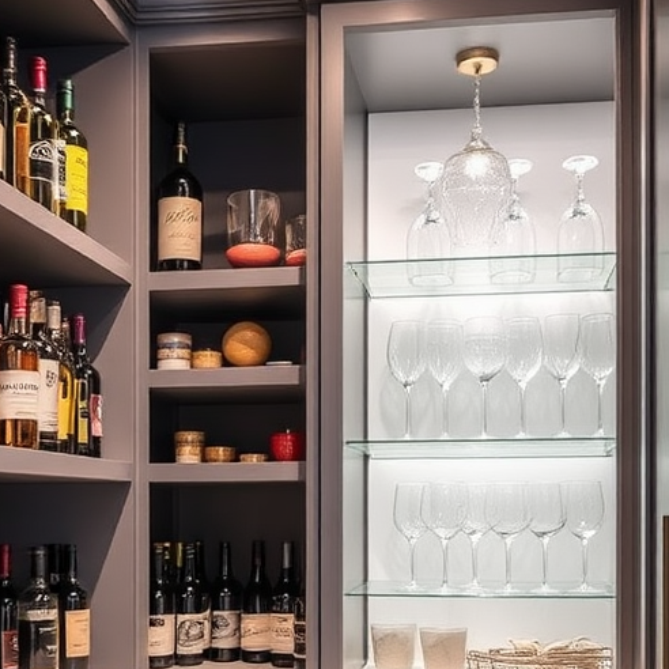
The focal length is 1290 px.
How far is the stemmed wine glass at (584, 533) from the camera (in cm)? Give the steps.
Edge pixels: (585, 482), (585, 589)
Actual size ≈ 23.0 cm
Size in the image = 589 − 482 = 107 px
Distance = focal length × actual size ÷ size in the image = 1290 × 23.0 ÷ 107 = 277.3 cm
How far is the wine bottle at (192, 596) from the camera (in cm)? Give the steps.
Edge pixels: (192, 543), (192, 665)
Actual size ≈ 28.9 cm
Size in the image = 665 − 543 = 122 px
Distance = focal length × actual size ÷ size in the image = 1290 × 28.9 ÷ 122 = 305.6 cm
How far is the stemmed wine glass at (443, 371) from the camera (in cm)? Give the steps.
Edge pixels: (444, 318), (444, 437)
Actual size ≈ 26.6 cm
Size in the image = 437 − 318 = 119 px
Distance = focal length × actual size ÷ size in the image = 1290 × 26.6 ÷ 119 = 288.4 cm
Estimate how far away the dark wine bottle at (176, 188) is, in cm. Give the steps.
Edge pixels: (179, 123), (179, 270)
Actual size ≈ 34.0 cm
Size in the image = 270 − 123 = 147 px
Distance = focal length × actual size ÷ size in the image = 1290 × 34.0 ÷ 147 = 298.4 cm
